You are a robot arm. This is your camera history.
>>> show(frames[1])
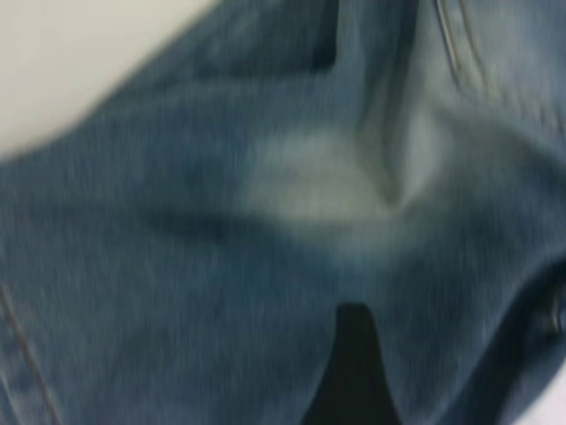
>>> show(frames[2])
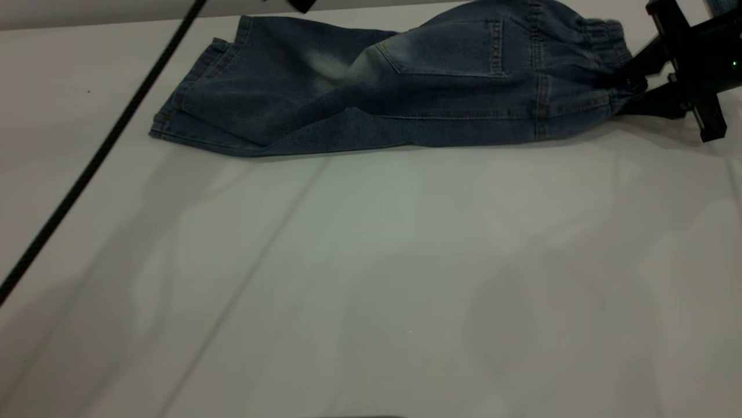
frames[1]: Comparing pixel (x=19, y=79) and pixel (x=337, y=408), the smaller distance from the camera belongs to pixel (x=337, y=408).
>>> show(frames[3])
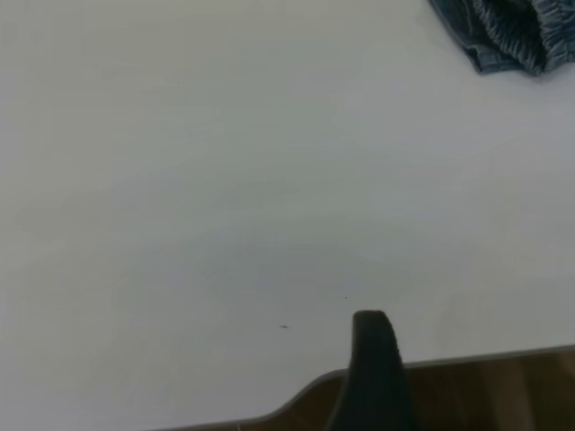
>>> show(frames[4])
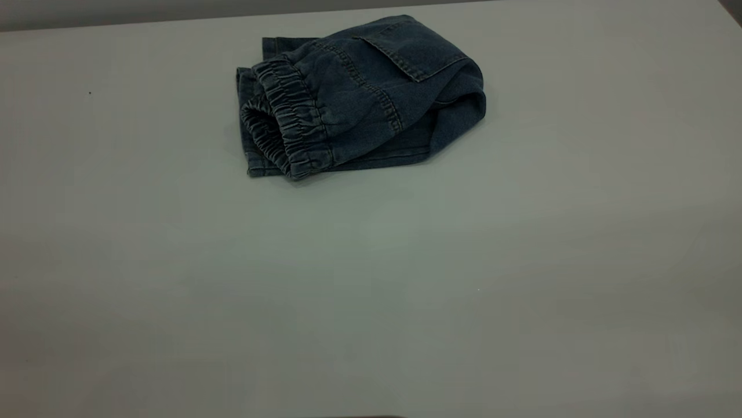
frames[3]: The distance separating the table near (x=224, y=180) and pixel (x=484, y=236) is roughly 0.205 m.
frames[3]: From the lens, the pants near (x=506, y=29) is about 0.460 m away.
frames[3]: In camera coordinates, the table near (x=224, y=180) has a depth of 0.445 m.
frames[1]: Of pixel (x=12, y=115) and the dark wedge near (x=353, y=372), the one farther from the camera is pixel (x=12, y=115).
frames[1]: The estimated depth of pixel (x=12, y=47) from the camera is 0.341 m.
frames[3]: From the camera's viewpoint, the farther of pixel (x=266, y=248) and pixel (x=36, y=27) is pixel (x=36, y=27).
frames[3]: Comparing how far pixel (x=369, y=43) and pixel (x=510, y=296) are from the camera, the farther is pixel (x=369, y=43).
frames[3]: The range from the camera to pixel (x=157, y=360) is 0.408 m.
